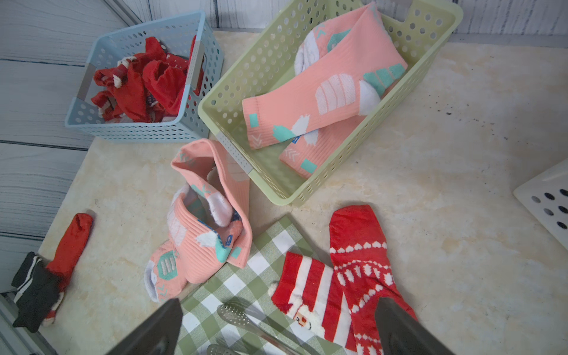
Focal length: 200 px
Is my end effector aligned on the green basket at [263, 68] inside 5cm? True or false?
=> False
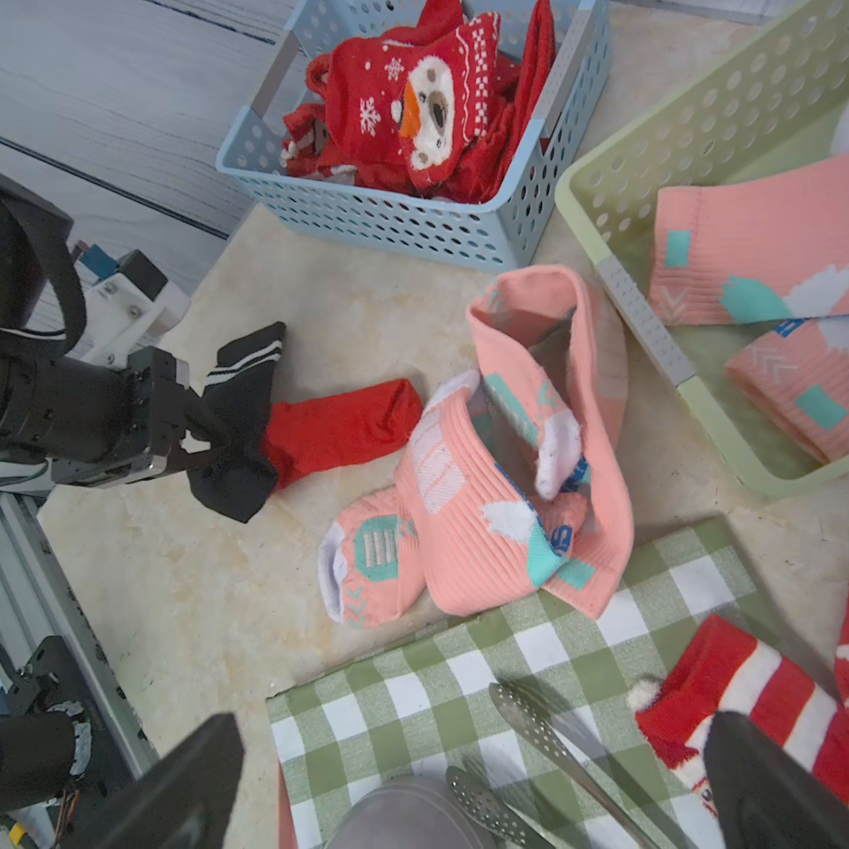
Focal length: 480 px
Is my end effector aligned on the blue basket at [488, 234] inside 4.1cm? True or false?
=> False
